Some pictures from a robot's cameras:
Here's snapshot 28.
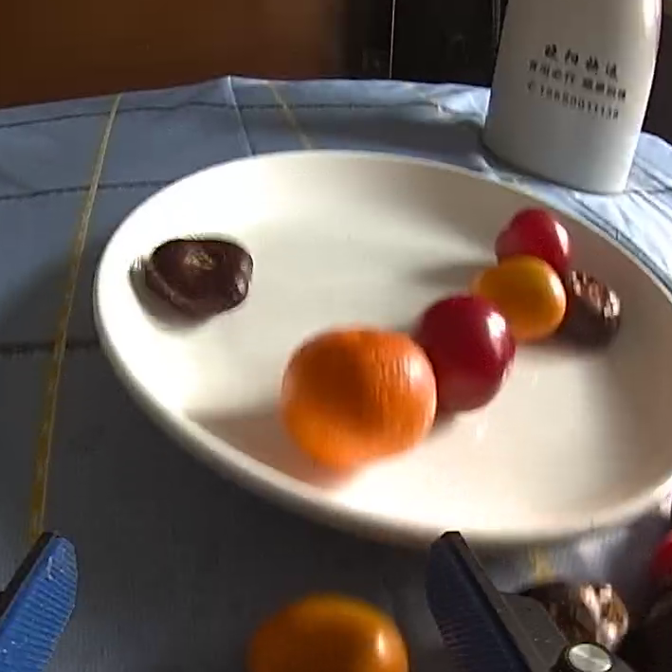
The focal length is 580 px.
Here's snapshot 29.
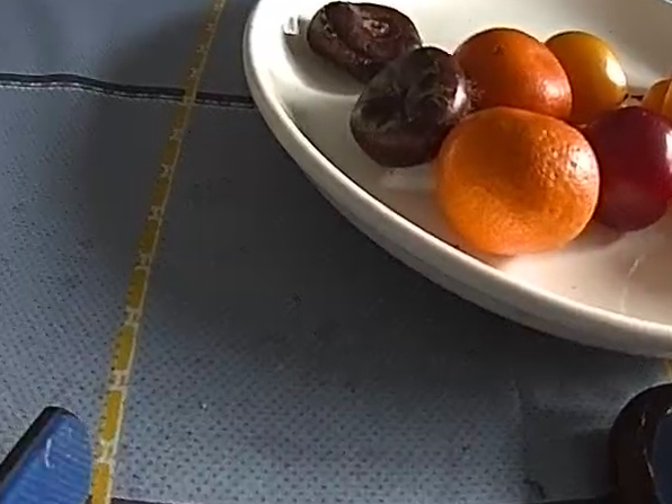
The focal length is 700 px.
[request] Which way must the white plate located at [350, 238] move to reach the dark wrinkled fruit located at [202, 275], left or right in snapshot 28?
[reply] Left.
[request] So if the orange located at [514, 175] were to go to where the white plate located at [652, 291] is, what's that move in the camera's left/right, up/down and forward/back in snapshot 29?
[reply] Right 2.0 inches, then down 1.3 inches, then forward 1.1 inches.
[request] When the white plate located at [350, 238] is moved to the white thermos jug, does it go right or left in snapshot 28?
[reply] Right.
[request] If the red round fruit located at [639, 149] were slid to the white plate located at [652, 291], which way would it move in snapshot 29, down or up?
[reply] Down.
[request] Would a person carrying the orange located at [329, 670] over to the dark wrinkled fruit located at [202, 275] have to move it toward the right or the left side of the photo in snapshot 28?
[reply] Left.
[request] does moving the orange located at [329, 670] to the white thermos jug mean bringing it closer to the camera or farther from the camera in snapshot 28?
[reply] Farther.
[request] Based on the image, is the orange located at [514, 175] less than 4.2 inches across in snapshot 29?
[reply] Yes.
